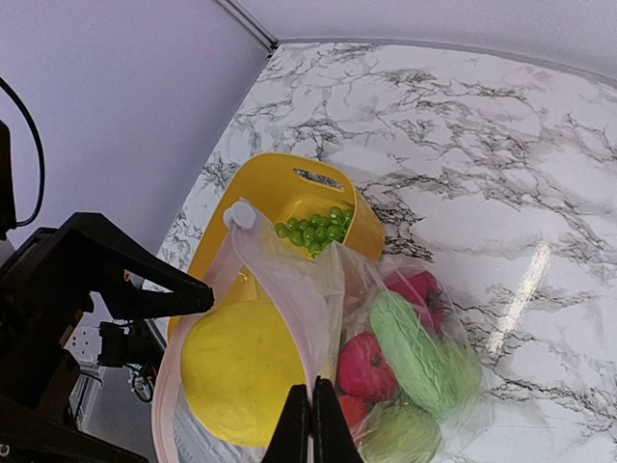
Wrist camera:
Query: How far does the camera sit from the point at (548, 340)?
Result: around 26.3 cm
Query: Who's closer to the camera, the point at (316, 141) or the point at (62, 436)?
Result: the point at (62, 436)
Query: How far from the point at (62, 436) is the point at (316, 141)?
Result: around 52.6 cm
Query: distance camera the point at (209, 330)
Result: around 14.0 cm
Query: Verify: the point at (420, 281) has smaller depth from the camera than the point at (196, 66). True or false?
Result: true
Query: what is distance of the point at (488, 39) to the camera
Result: around 39.4 cm
